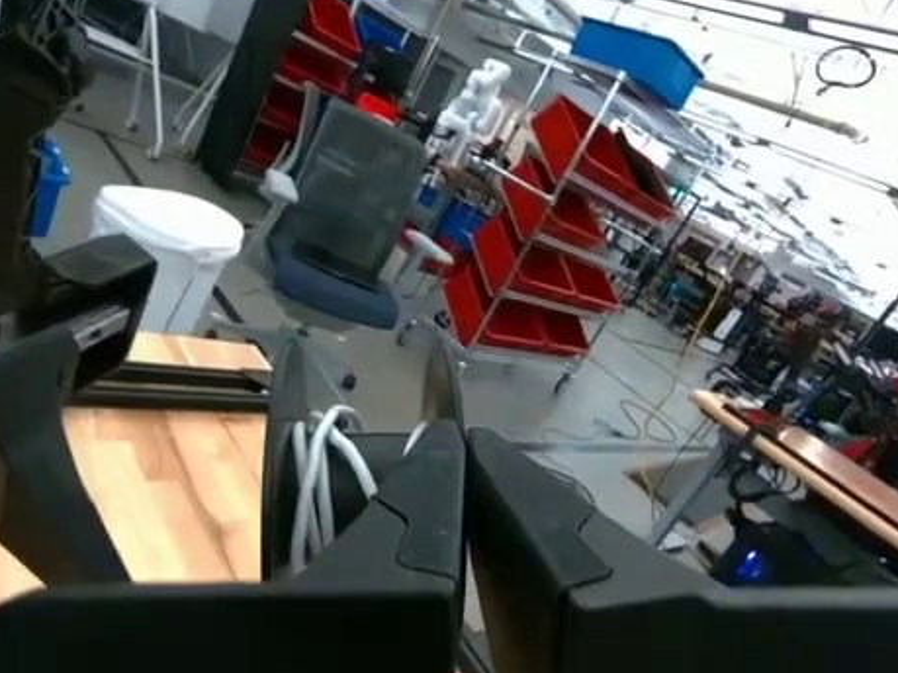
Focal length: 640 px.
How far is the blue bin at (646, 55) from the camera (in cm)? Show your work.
Actual size ≈ 62.2 cm
Opposite edges: (581, 25), (694, 87)
Size in the image = √((694 − 581)² + (87 − 25)²) = 129 px
Depth = focal length × actual size ÷ size in the image = 640 × 62.2 ÷ 129 = 308.6 cm
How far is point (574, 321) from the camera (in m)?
3.88
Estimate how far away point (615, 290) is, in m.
3.88
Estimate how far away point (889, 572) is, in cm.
219.9
